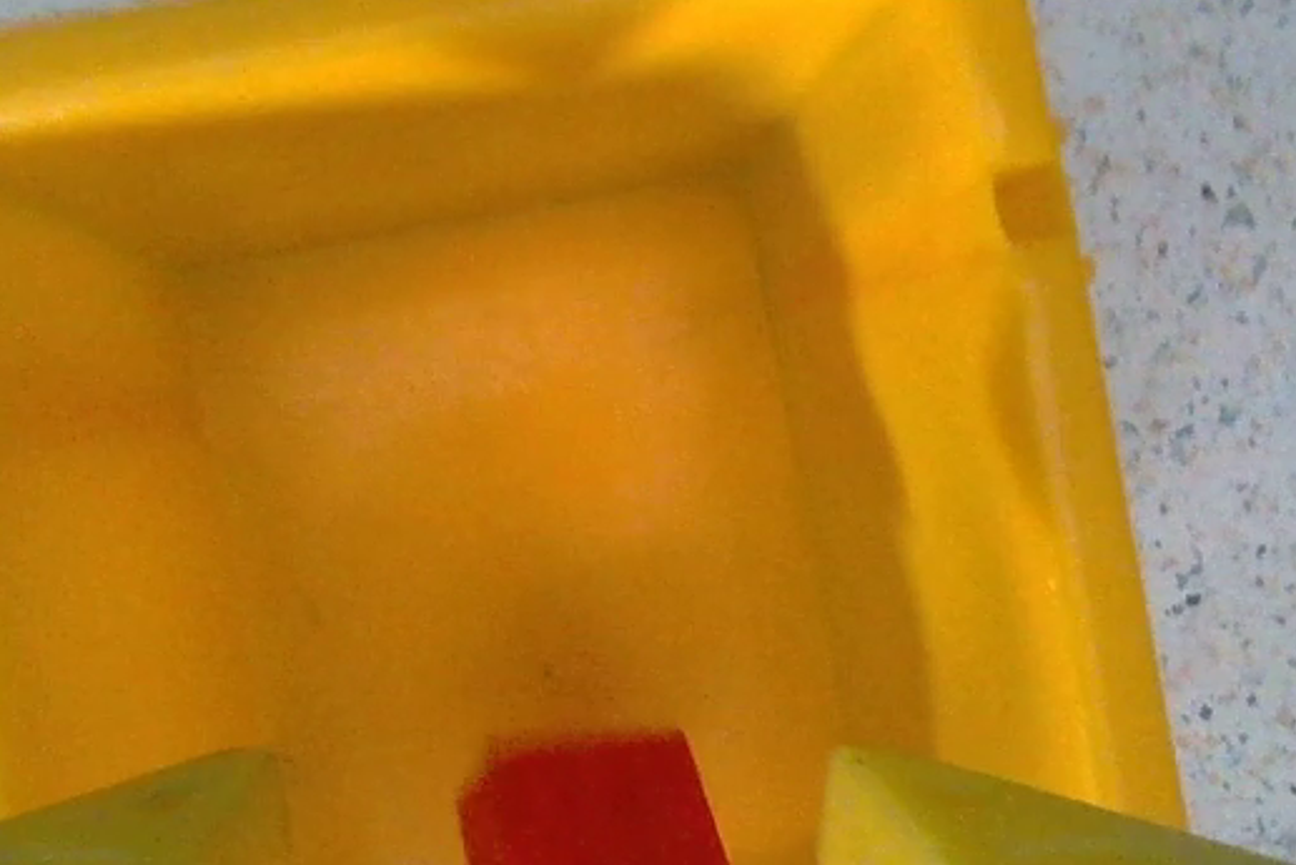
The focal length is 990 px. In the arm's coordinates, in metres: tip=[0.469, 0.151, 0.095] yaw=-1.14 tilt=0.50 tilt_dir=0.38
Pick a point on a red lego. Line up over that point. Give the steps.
Red lego: pixel (605, 863)
Going straight down, the gripper lands at: (538, 652)
Offset right in the picture ≈ 0.007 m
Offset up in the picture ≈ -0.019 m
Picture right, in the arm's axes = (cos(yaw), sin(yaw)) = (cos(-1.14), sin(-1.14)) = (0.418, -0.909)
Picture up, in the arm's axes = (-sin(yaw), cos(yaw)) = (0.909, 0.418)
Move = offset right × picture right + offset up × picture up = 0.007 × (0.418, -0.909) + (-0.019) × (0.909, 0.418) = (-0.014, -0.014) m
Goal = tip + move = (0.469, 0.151) + (-0.014, -0.014) = (0.455, 0.137) m
Length of the move = √((-0.014)² + (-0.014)²) = 0.01980 m
Lined up before the move (within 0.02 m)? 0.01980 < 0.02, so yes
